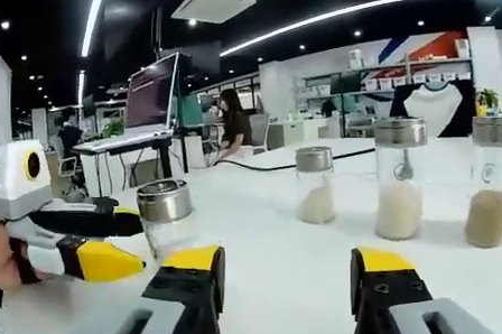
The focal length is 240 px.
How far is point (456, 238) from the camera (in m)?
0.186
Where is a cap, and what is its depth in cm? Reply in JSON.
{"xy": [396, 131], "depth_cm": 20.3}
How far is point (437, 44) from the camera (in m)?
3.978
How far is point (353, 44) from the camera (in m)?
5.198
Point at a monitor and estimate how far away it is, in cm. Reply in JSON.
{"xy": [151, 109], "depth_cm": 67.5}
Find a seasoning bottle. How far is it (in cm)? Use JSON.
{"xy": [314, 160], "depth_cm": 27.3}
